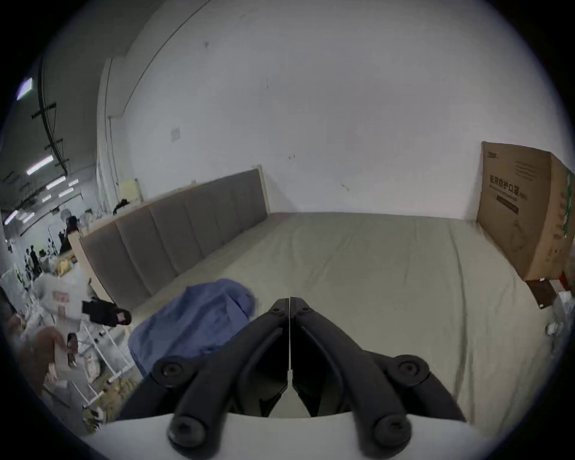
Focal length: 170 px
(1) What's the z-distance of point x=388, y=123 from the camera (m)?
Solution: roughly 0.710 m
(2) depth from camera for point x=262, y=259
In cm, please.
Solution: roughly 70.0 cm
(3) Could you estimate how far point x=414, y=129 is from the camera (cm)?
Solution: roughly 65.0 cm
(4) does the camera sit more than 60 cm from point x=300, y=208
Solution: yes
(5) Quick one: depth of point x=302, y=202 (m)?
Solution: roughly 1.186 m
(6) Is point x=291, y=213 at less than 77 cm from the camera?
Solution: no
